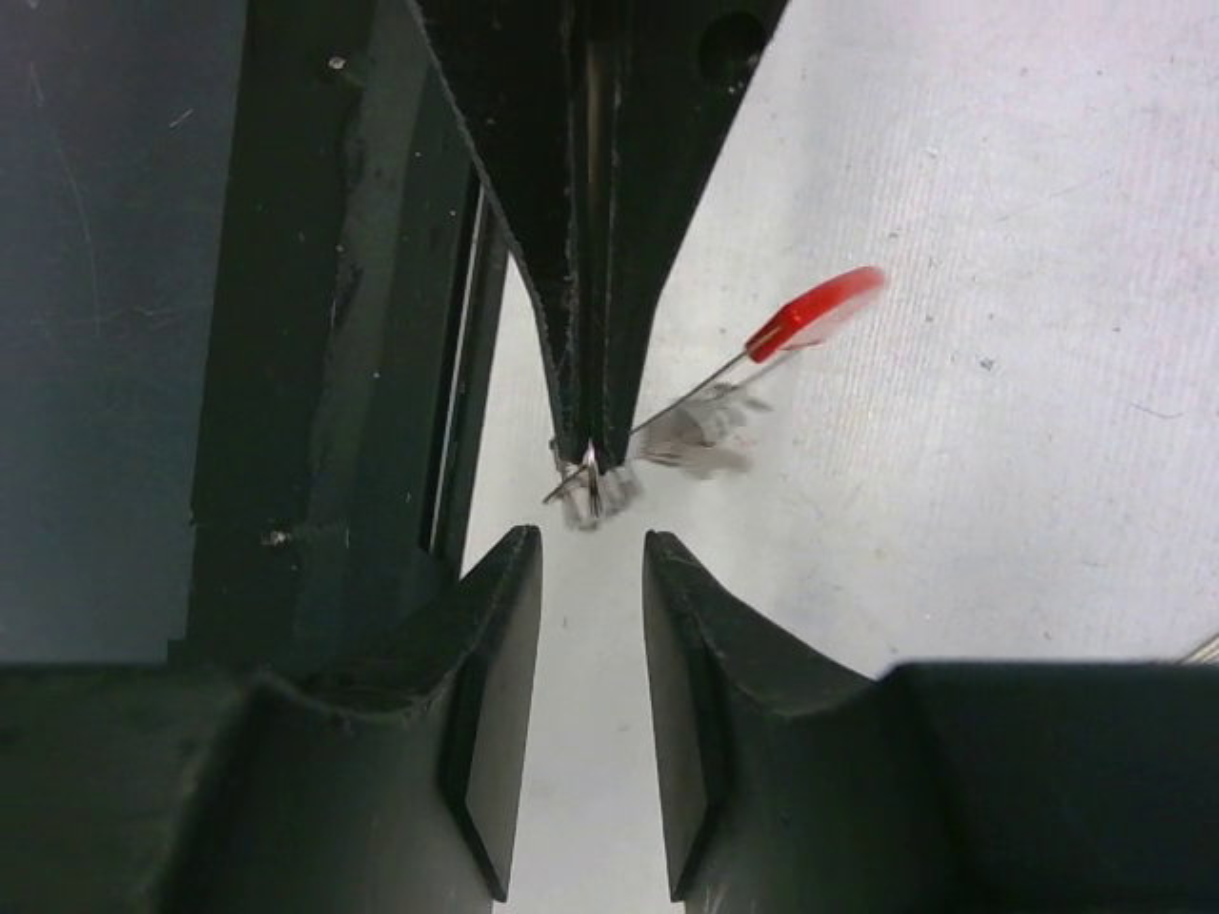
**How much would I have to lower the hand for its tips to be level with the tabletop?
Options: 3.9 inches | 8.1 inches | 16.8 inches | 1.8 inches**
8.1 inches

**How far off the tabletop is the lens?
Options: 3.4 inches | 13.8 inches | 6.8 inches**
13.8 inches

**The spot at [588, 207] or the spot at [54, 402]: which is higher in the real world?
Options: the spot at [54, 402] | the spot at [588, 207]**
the spot at [588, 207]

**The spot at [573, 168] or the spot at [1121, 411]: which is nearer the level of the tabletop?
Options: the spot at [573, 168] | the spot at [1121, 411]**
the spot at [1121, 411]

